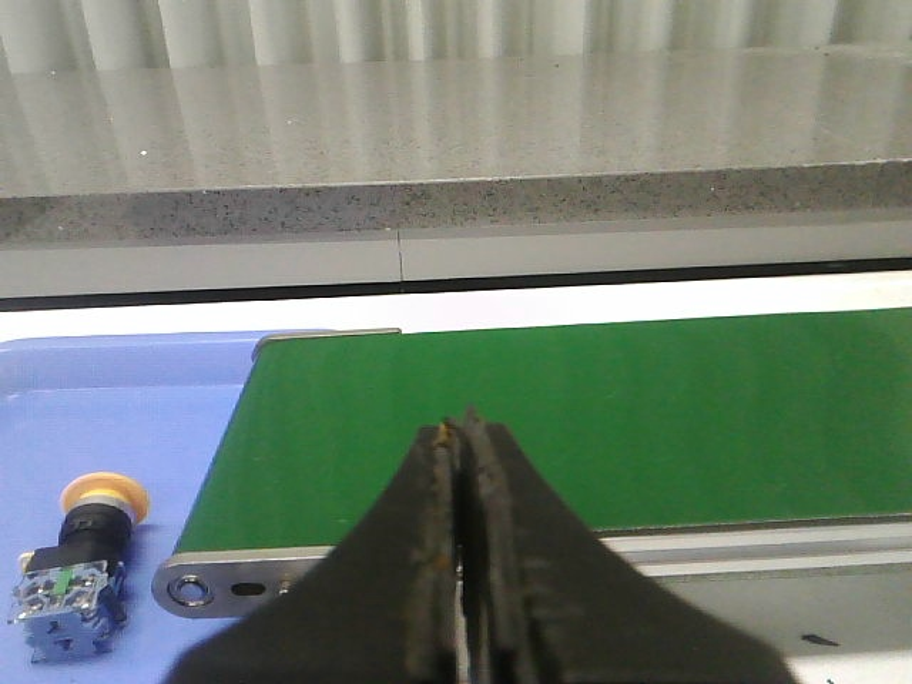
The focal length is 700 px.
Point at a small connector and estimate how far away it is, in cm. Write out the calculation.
Location: (67, 604)
Edge pixels: (21, 557), (123, 577)
Size in pixels = sqrt((123 - 21)^2 + (577 - 557)^2) = 104 px
Physical size ≈ 4.2 cm
Distance = focal length * physical size / size in pixels = 700 * 4.2 / 104 = 28.3 cm
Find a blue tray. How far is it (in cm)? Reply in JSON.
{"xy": [137, 405], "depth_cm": 43.9}
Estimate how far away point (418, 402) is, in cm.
32.2
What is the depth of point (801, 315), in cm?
37.5
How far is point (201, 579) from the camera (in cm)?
24.2
